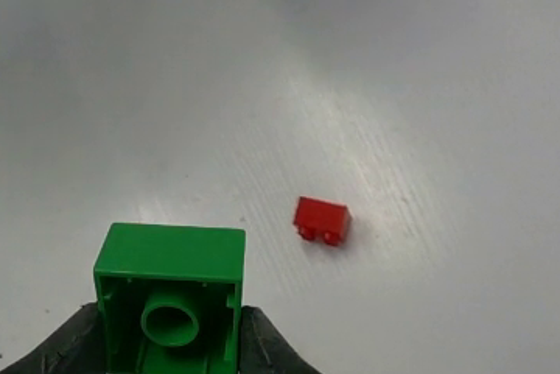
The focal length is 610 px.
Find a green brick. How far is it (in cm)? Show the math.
Pixel: (170, 284)
Edge pixels: (96, 298), (239, 306)
Size in the image = √((239 - 96)² + (306 - 298)²) = 143 px
Physical size ≈ 3.1 cm
Distance = focal length · physical size / size in the image = 610 · 3.1 / 143 = 13.2 cm
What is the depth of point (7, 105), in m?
0.521
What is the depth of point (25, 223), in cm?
49.4
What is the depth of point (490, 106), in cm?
39.6
